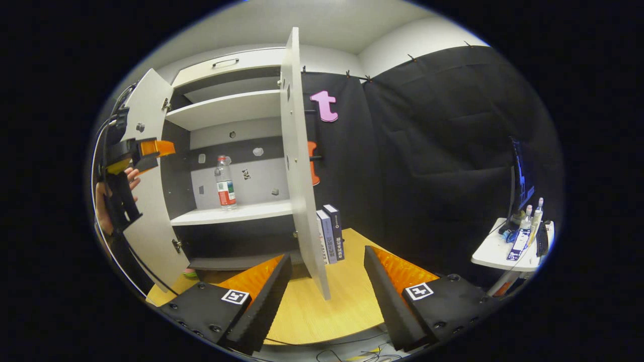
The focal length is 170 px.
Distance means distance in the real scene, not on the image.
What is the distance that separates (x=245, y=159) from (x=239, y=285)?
0.738 meters

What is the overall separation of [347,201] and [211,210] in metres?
0.842

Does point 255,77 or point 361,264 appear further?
point 361,264

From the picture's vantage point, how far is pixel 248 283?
0.082 m

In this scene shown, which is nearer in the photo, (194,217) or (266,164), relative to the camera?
(194,217)

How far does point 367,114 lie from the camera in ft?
3.690

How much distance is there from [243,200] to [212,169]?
246 mm

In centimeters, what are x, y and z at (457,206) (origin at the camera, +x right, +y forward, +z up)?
(77.0, 67.0, -14.2)

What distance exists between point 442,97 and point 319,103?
83.9 centimetres

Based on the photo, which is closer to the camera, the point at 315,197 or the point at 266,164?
the point at 266,164

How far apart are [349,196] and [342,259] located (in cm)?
50.5

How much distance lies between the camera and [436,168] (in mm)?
772

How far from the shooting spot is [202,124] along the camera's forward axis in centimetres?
56.8

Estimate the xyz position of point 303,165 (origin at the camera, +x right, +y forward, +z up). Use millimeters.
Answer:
(-30, 247, 35)

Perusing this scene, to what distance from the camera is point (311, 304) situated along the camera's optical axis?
1.349ft

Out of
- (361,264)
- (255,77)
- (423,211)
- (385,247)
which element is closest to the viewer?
(255,77)

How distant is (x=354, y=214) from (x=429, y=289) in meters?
1.089

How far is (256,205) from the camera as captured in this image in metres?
0.633

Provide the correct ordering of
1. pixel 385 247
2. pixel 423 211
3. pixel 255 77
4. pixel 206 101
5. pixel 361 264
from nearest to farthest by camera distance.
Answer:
pixel 206 101
pixel 255 77
pixel 361 264
pixel 423 211
pixel 385 247

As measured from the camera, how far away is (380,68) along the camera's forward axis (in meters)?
1.378

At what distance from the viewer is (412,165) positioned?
920 millimetres

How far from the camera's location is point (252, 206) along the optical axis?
0.631m

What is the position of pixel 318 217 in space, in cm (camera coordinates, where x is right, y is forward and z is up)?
(-1.7, 69.8, -16.6)
